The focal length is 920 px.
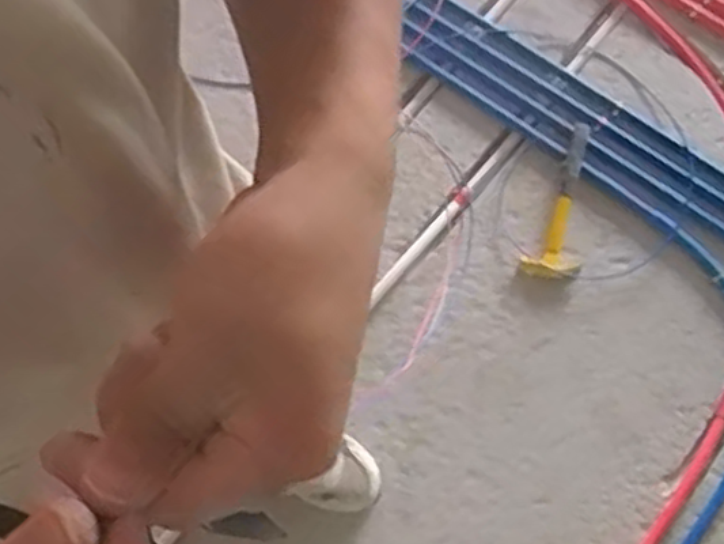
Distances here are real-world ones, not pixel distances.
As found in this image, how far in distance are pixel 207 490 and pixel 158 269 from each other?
0.311 ft

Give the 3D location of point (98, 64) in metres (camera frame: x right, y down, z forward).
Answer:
(-0.076, -0.060, 0.270)

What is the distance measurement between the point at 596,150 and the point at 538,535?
0.646 metres

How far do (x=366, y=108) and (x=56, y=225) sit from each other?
10.8 cm

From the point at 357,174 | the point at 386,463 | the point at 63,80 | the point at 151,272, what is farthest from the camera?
the point at 386,463

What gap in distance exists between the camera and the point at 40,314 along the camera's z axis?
323mm

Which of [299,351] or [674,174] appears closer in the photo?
[299,351]

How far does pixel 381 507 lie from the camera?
4.583 feet

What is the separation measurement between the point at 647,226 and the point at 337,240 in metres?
1.318

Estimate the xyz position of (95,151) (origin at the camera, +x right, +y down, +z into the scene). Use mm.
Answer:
(-81, -37, 285)

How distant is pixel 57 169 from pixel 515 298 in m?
1.284

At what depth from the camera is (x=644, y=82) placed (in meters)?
1.615

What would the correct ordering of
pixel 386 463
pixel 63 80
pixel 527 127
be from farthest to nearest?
pixel 527 127, pixel 386 463, pixel 63 80

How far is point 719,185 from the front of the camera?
5.027 feet

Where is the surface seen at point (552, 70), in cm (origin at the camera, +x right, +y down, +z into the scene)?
(34.1, -36.1, 163.0)

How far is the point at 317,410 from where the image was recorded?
0.904 feet

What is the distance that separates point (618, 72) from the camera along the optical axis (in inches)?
63.96

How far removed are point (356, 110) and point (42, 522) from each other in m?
0.162

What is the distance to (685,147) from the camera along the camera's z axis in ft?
5.132

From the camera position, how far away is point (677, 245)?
150.4 cm

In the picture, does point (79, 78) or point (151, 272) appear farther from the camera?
point (151, 272)

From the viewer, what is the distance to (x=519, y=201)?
1567 mm

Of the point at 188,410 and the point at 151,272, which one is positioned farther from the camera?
the point at 151,272
